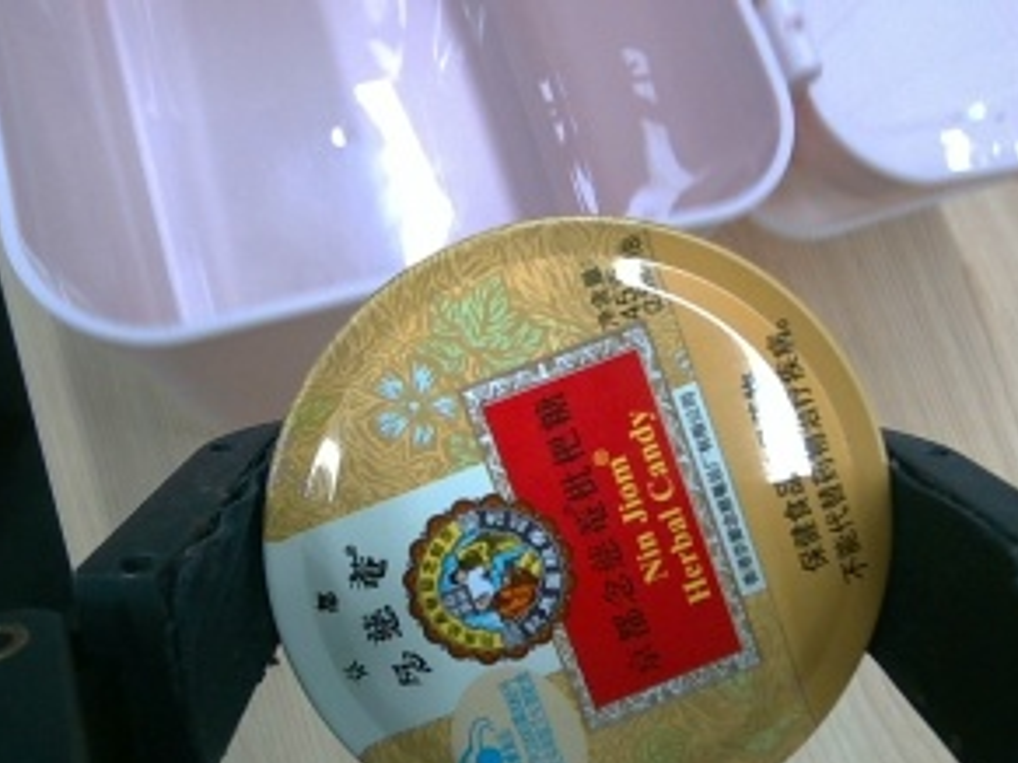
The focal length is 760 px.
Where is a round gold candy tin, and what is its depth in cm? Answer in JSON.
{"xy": [578, 523], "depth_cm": 8.0}
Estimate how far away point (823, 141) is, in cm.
17.2
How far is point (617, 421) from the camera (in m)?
0.08
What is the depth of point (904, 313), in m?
0.30
